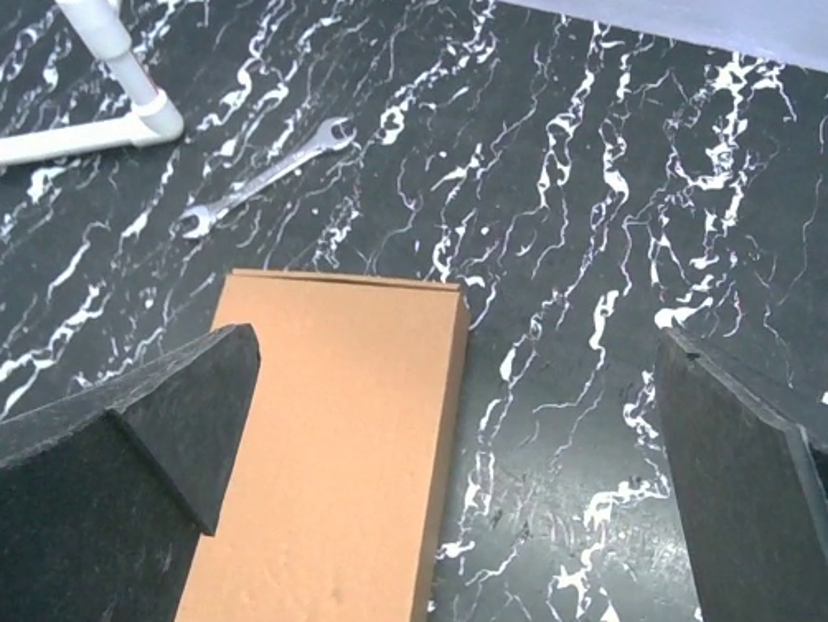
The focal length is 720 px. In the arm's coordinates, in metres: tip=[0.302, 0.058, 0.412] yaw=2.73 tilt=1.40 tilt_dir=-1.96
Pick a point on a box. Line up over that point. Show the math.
Box: at (314, 563)
Spot straight below the gripper: (540, 569)
Offset right in the picture ≈ -0.139 m
Offset up in the picture ≈ 0.001 m
Picture right, in the arm's axes = (cos(yaw), sin(yaw)) = (cos(2.73), sin(2.73)) = (-0.916, 0.400)
Picture up, in the arm's axes = (-sin(yaw), cos(yaw)) = (-0.400, -0.916)
Move = offset right · picture right + offset up · picture up = -0.139 · (-0.916, 0.400) + 0.001 · (-0.400, -0.916) = (0.127, -0.057) m
Target = tip + move = (0.302, 0.058) + (0.127, -0.057) = (0.429, 0.001) m
Length of the move = √(0.127² + (-0.057)²) = 0.139 m
Lined up before moving (within 0.02 m)? 0.139 ≥ 0.02, so no
